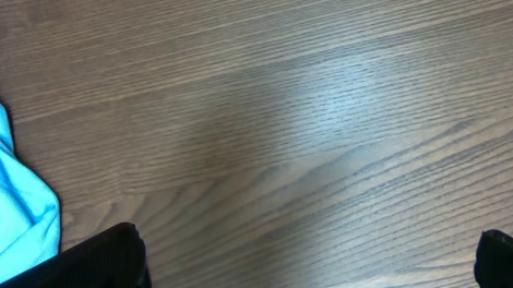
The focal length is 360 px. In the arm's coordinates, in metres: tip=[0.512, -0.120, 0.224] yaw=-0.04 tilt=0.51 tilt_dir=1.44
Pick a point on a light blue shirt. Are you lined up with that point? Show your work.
Light blue shirt: pixel (9, 204)
Where the gripper would land: (295, 168)
Error right in the picture: about -0.236 m
Error up in the picture: about -0.031 m
Picture right, in the arm's axes = (cos(yaw), sin(yaw)) = (cos(-0.04), sin(-0.04)) = (0.999, -0.040)
Picture up, in the arm's axes = (-sin(yaw), cos(yaw)) = (0.040, 0.999)
Move = error right * picture right + error up * picture up = -0.236 * (0.999, -0.040) + (-0.031) * (0.040, 0.999) = (-0.237, -0.022) m
New position = tip + move = (0.512, -0.120) + (-0.237, -0.022) = (0.275, -0.142) m
Distance to move = sqrt((-0.237)^2 + (-0.022)^2) = 0.238 m
Lined up (within 0.02 m)? 0.238 >= 0.02, so no
